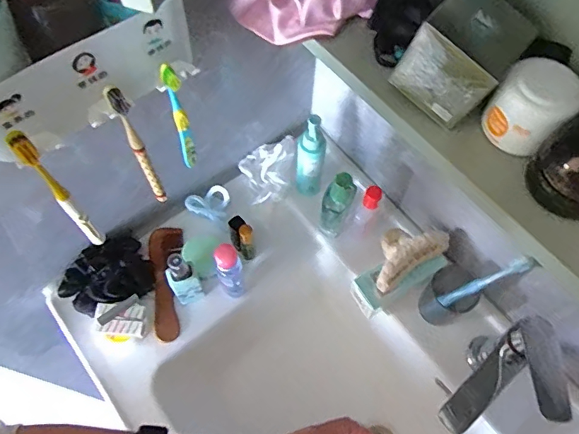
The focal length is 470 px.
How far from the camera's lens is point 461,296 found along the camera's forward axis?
603 millimetres

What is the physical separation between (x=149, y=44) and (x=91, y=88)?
0.193 ft

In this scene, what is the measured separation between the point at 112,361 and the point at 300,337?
10.62 inches

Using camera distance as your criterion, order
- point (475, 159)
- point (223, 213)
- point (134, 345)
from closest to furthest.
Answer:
point (475, 159) → point (134, 345) → point (223, 213)

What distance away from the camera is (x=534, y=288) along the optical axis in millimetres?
583

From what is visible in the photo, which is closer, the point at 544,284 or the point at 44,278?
the point at 544,284

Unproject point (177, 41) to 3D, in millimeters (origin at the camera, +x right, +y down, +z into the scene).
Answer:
(-97, -151, 409)

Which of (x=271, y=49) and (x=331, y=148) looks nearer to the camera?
(x=271, y=49)

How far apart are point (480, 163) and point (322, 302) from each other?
0.399 metres

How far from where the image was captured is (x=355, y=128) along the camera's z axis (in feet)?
2.301

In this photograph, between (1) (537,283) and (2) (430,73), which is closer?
(2) (430,73)

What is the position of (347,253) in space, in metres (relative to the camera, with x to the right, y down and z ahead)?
(0.088, 0.055, 0.711)

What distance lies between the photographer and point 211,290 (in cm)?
67.7

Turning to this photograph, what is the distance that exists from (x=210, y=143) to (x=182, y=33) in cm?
28.3

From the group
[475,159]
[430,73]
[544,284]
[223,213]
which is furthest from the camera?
[223,213]

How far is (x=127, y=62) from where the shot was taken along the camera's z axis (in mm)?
389

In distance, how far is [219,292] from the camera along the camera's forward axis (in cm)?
67.3

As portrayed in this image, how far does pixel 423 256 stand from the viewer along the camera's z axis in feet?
2.074

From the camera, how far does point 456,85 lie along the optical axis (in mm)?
353

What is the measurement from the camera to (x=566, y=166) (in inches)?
12.93

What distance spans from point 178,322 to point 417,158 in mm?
391

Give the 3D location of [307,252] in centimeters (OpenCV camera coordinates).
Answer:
(2.9, 5.6, 73.4)

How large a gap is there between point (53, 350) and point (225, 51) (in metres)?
0.580
